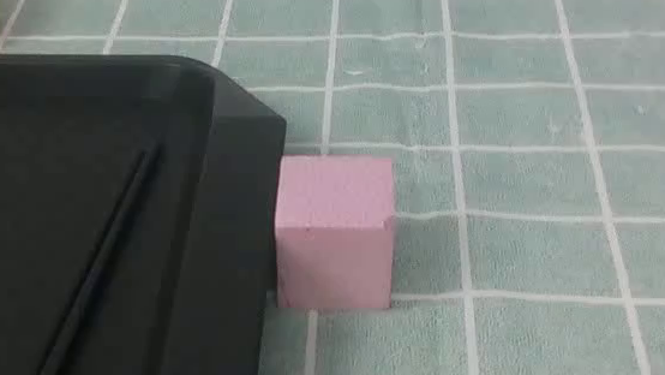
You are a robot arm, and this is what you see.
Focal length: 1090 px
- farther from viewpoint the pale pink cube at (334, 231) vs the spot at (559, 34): the spot at (559, 34)
